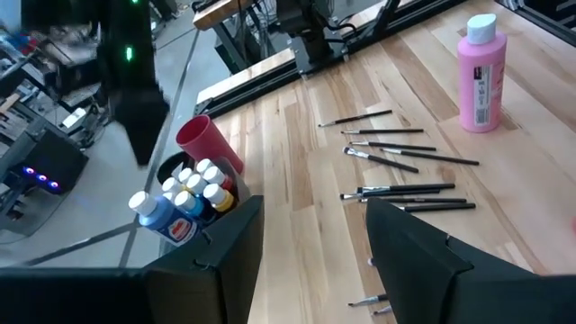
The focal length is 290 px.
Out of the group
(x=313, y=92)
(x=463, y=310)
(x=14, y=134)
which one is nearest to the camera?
(x=463, y=310)

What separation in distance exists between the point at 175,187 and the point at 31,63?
4.352 m

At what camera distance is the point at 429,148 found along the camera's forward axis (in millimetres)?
440

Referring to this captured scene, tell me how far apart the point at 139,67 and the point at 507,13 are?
25.57 inches

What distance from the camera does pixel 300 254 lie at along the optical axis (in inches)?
16.94

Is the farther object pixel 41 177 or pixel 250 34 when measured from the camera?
pixel 41 177

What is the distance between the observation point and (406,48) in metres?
0.620

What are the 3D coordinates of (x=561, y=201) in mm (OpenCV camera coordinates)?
(307, 41, 326)

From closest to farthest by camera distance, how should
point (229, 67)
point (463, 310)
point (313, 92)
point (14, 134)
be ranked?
point (463, 310), point (313, 92), point (229, 67), point (14, 134)

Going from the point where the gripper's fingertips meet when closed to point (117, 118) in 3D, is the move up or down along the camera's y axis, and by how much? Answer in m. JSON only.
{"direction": "up", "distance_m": 0.068}

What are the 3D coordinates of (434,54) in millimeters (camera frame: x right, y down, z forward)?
(284, -217, 569)

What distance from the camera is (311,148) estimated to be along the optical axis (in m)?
0.558

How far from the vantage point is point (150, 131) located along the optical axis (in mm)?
338

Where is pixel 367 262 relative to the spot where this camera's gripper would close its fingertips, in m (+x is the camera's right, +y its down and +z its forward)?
(0.092, 0.108, 0.270)

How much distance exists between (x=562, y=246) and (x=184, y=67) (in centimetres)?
414.3

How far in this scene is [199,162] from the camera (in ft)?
1.797

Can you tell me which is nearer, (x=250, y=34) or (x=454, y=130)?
(x=454, y=130)

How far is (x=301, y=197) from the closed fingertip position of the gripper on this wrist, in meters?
0.386

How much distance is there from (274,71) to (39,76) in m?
4.344

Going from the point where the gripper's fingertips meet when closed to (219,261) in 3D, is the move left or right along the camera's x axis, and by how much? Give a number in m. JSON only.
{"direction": "left", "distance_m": 0.025}

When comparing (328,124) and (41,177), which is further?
(41,177)

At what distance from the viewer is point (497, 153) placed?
392mm

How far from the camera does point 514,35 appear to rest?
20.05 inches

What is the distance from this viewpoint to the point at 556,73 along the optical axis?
42.8 cm

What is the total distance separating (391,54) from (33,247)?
3.355 meters

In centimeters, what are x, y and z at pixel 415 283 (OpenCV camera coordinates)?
(3.2, 3.0, 7.3)

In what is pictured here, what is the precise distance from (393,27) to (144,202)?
2.058ft
